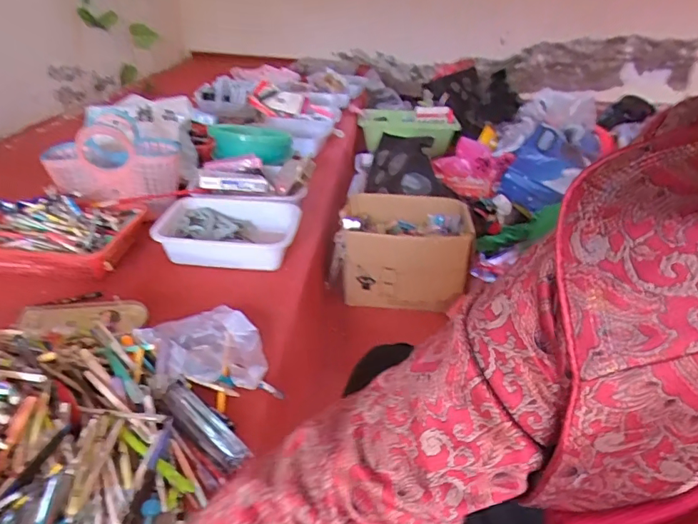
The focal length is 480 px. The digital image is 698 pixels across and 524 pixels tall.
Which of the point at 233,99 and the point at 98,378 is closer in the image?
the point at 98,378

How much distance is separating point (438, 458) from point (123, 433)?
545 millimetres

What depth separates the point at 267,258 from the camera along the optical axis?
0.992 m

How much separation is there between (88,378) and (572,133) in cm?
183.0

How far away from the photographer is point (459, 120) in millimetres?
2339

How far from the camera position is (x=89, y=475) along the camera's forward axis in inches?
21.56

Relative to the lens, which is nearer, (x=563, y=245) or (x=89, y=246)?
(x=563, y=245)

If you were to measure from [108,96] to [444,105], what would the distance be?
63.00 inches

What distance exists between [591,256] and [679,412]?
5.9 centimetres

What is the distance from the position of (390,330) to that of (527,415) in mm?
998

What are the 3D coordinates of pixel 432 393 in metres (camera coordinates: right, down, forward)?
(0.039, 0.062, 0.225)

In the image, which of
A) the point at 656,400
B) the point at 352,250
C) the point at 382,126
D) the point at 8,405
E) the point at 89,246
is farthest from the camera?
the point at 382,126

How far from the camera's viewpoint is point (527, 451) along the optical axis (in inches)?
8.36

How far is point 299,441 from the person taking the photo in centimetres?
27.0

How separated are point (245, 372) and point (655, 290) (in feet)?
2.111

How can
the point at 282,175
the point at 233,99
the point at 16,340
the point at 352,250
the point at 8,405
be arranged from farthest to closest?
1. the point at 233,99
2. the point at 282,175
3. the point at 352,250
4. the point at 16,340
5. the point at 8,405

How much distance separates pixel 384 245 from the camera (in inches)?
43.62

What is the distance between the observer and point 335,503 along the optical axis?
0.238m

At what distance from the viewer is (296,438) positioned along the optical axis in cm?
27.1

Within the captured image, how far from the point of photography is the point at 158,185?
118.3cm

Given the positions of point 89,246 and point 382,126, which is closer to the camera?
point 89,246

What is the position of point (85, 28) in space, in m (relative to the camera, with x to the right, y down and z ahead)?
(-1.116, -0.986, 2.023)

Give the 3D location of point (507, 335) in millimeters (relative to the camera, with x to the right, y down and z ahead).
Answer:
(70, 33, 213)
